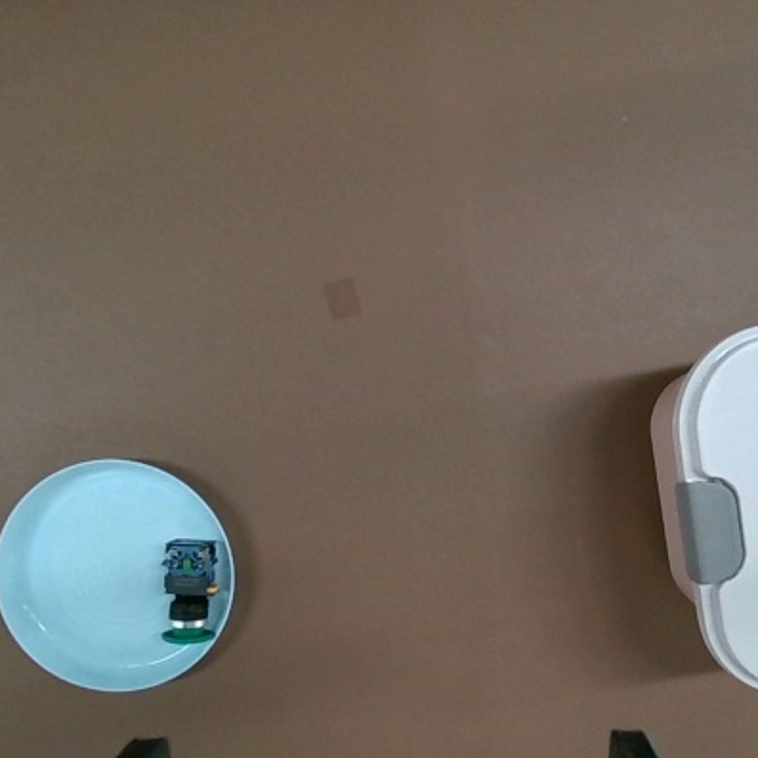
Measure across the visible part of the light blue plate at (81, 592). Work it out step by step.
Actual size ≈ 18.2 cm
Edges: (114, 461), (114, 690)
Apparent size = 690 - 461 = 229 px
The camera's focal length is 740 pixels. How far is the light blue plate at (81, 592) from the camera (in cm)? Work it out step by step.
Distance = focal length · actual size / apparent size = 740 · 18.2 / 229 = 58.8 cm
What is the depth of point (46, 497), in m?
0.578
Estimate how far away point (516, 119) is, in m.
0.577
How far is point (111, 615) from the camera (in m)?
0.592
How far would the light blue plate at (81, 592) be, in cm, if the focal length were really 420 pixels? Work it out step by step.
Distance = focal length · actual size / apparent size = 420 · 18.2 / 229 = 33.4 cm
